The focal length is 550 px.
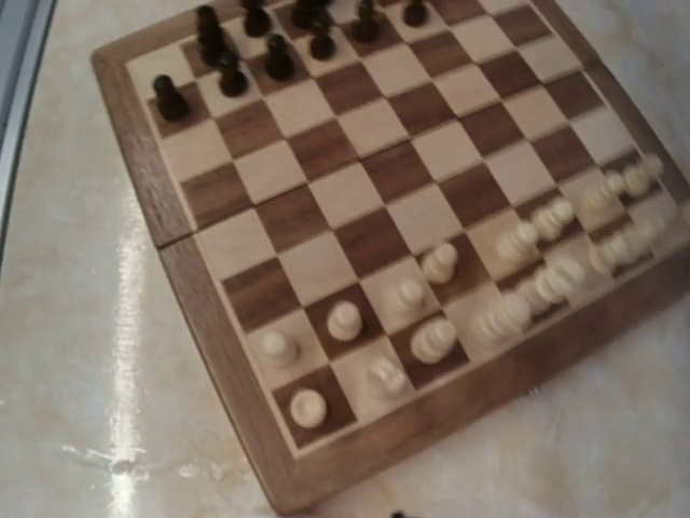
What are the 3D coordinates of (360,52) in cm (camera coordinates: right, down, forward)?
(1.2, -12.1, 31.1)

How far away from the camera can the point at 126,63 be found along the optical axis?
307 millimetres

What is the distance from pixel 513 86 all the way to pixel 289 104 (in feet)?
0.430

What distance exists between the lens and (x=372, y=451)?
0.806 ft

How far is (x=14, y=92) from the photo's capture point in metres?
0.327

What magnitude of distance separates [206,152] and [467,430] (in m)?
0.200

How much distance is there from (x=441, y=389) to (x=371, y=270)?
0.219 feet

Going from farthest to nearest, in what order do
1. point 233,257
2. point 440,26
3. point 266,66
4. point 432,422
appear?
point 440,26 > point 266,66 > point 233,257 > point 432,422

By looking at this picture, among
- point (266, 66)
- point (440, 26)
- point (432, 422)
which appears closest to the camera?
point (432, 422)

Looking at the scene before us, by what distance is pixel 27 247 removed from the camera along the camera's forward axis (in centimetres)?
29.6

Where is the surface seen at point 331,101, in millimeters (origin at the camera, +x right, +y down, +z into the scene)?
(-5, -88, 300)

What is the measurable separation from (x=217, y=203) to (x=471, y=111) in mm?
150

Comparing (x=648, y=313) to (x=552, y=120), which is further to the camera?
(x=552, y=120)

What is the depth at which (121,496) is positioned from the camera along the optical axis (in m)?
0.258

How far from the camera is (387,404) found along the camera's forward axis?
252 millimetres

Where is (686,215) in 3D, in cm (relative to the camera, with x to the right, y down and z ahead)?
(17.6, -2.2, 25.1)

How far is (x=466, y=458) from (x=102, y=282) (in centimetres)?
21.7

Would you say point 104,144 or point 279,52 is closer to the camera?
point 279,52

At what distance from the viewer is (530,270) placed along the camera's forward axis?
0.273 meters

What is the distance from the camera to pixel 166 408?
27.2 cm

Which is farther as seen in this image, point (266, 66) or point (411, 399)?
point (266, 66)

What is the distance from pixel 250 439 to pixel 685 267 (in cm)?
24.9

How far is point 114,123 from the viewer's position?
294mm
